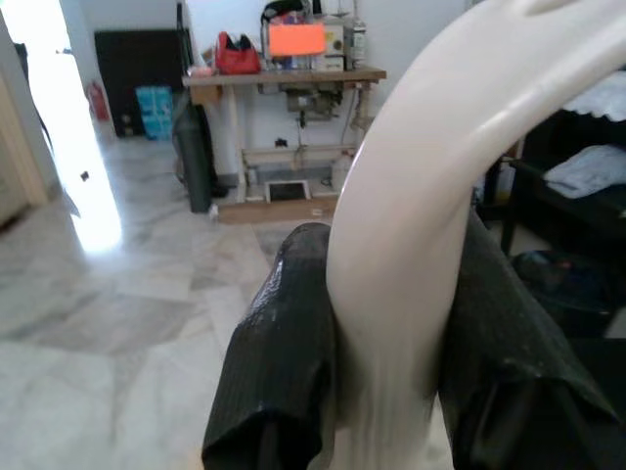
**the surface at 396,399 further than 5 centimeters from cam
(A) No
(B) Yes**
(B)

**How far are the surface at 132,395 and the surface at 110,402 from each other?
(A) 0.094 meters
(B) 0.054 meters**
(B)

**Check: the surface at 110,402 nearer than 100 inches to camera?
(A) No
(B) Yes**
(B)

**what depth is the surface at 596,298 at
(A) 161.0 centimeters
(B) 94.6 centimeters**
(B)

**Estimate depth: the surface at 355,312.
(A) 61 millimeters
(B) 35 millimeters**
(A)

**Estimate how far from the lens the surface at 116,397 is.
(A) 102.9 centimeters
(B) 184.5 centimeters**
(A)

